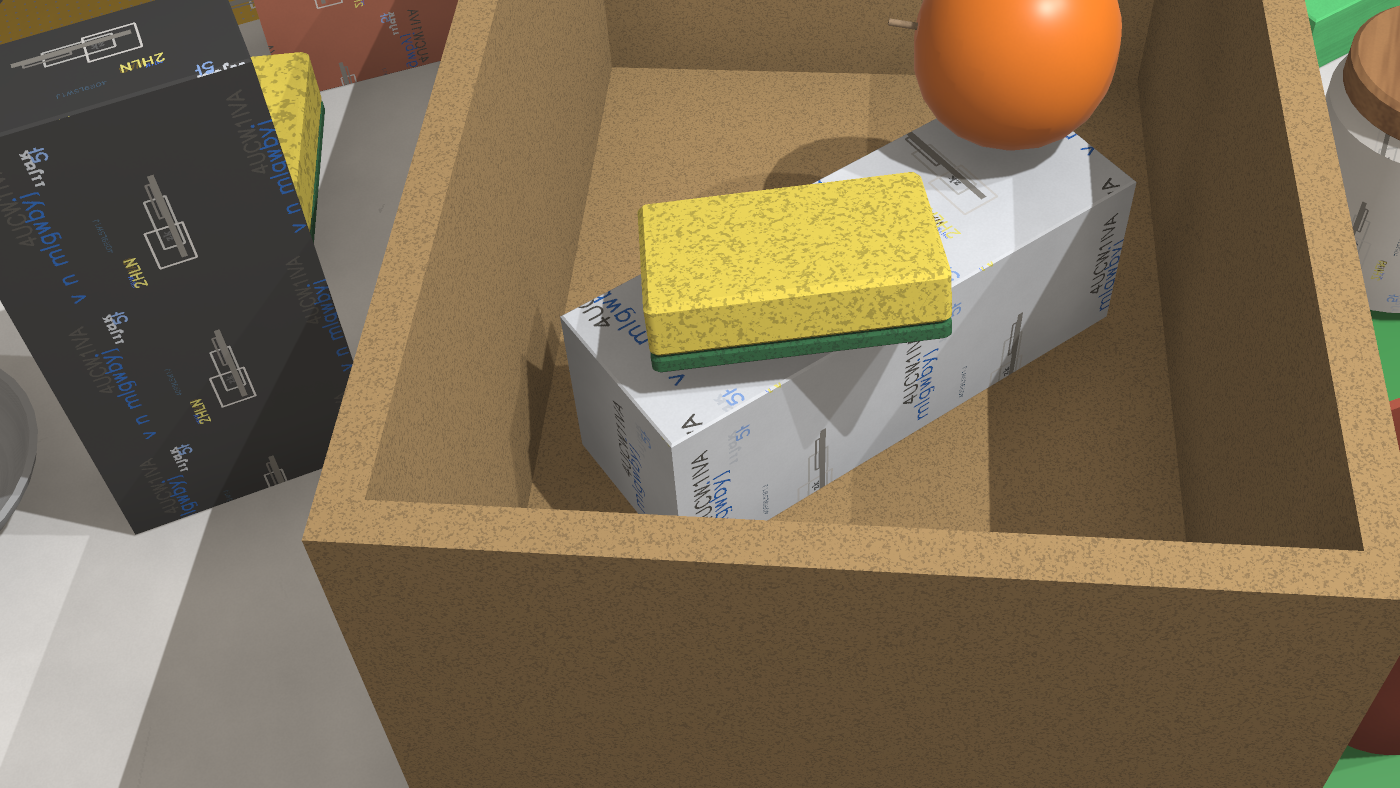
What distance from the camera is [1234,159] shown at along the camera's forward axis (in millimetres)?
525

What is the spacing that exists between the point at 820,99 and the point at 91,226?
0.342 metres

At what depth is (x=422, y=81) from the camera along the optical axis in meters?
0.751

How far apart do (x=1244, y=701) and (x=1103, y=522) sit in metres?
0.175

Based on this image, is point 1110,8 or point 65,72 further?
point 1110,8

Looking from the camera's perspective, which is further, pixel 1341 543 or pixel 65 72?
pixel 65 72

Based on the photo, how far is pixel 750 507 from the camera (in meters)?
0.574

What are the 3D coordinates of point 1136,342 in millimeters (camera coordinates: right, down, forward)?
(168, -20, 631)

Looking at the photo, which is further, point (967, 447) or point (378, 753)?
point (967, 447)

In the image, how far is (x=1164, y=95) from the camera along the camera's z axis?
0.655 metres

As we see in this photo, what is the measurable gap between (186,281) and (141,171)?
0.048m

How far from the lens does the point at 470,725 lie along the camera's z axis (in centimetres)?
46.0

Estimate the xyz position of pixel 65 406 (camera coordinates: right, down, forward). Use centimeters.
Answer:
(-21.0, 0.4, 54.1)

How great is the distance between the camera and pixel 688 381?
534 millimetres

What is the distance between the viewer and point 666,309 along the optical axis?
505mm

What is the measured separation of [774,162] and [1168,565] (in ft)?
1.193

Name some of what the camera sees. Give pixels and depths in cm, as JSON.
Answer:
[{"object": "sponge", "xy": [792, 272], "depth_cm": 51.1}]

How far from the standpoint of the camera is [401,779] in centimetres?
53.6
